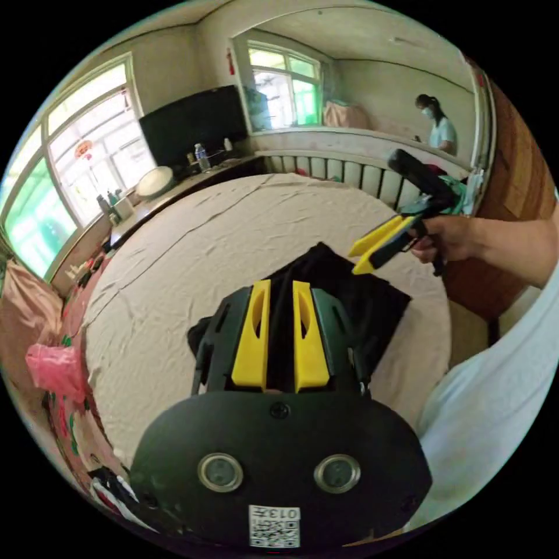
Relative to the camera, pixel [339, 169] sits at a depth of 1.09 m.
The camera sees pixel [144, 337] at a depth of 0.35 m.
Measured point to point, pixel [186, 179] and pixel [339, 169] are 1.41 m apart.
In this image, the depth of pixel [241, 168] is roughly 1.28 m.
